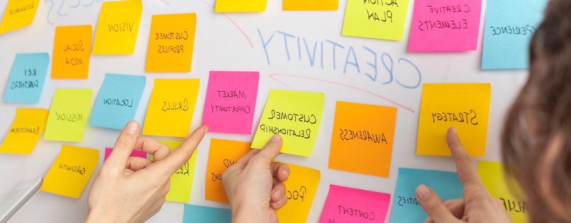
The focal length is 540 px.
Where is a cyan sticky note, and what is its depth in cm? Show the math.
Position in the image: (117, 100)
Edges: (99, 126), (135, 75)
Apparent span = √((135 − 99)² + (126 − 75)²) = 62 px
Physical span ≈ 8.4 cm
Distance from the camera = focal length × physical span / apparent span = 540 × 8.4 / 62 = 73.2 cm
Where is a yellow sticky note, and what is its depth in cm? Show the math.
Position in the image: (454, 114)
Edges: (416, 147), (490, 87)
Apparent span = √((490 − 416)² + (147 − 87)²) = 95 px
Physical span ≈ 10.0 cm
Distance from the camera = focal length × physical span / apparent span = 540 × 10.0 / 95 = 56.8 cm
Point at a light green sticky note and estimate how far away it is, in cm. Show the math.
Position in the image: (291, 120)
Edges: (256, 148), (324, 93)
Apparent span = √((324 − 256)² + (148 − 93)²) = 87 px
Physical span ≈ 10.1 cm
Distance from the camera = focal length × physical span / apparent span = 540 × 10.1 / 87 = 62.7 cm
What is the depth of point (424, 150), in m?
0.576
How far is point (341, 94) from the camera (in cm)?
61.1
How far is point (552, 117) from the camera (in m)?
0.386
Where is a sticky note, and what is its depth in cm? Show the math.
Position in the image: (362, 138)
Edges: (359, 173), (366, 104)
Apparent span = √((366 − 359)² + (173 − 104)²) = 69 px
Physical span ≈ 7.6 cm
Distance from the camera = focal length × physical span / apparent span = 540 × 7.6 / 69 = 59.5 cm
